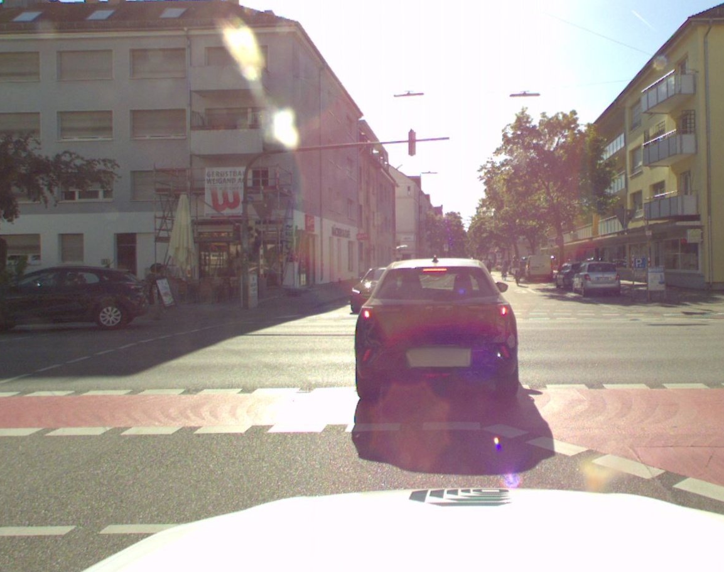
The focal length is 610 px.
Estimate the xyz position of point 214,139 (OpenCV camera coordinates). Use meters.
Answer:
(-6.20, -6.36, 27.67)

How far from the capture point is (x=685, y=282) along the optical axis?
27998 millimetres

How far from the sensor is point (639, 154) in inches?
1394

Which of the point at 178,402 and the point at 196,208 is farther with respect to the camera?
the point at 196,208

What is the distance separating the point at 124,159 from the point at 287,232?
832 centimetres

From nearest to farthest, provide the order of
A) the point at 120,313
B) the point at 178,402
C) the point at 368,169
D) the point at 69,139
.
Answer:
1. the point at 178,402
2. the point at 120,313
3. the point at 69,139
4. the point at 368,169

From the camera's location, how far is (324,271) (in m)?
34.1

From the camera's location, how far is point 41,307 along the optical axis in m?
15.1

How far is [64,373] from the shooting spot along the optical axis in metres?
9.38

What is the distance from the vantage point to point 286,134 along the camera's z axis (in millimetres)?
28447

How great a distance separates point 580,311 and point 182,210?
15.5 meters

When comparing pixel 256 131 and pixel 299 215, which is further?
pixel 299 215

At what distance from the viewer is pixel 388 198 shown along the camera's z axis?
61.1 m

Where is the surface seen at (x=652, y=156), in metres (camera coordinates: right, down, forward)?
(14.57, -6.35, 28.28)

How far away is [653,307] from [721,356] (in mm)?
10928

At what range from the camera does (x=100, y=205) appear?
30.1m

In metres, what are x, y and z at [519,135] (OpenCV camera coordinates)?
(9.50, -8.81, 34.68)

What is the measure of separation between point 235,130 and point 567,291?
56.5 feet

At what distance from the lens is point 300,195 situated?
29440mm

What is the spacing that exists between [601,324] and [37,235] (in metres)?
26.9

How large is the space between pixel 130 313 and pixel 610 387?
12159mm

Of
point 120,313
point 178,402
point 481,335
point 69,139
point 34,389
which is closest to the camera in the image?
point 481,335

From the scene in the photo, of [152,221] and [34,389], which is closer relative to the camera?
[34,389]
